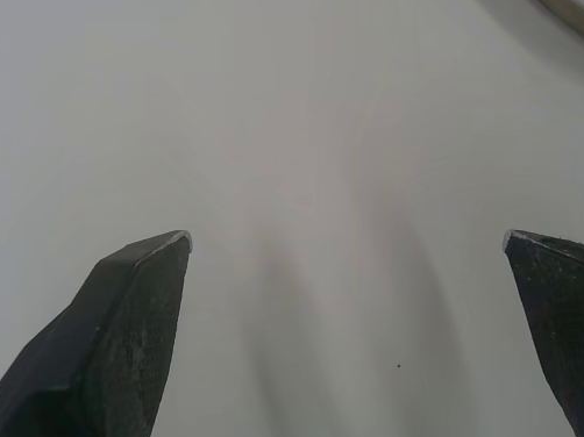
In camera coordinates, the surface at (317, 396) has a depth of thirteen centimetres.
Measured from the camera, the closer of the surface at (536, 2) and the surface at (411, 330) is the surface at (411, 330).
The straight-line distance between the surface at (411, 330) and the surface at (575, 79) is ten centimetres.
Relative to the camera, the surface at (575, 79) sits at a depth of fifteen centimetres.
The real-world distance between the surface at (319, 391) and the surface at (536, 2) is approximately fifteen centimetres.
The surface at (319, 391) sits thirteen centimetres from the camera.
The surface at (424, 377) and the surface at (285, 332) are four centimetres apart.
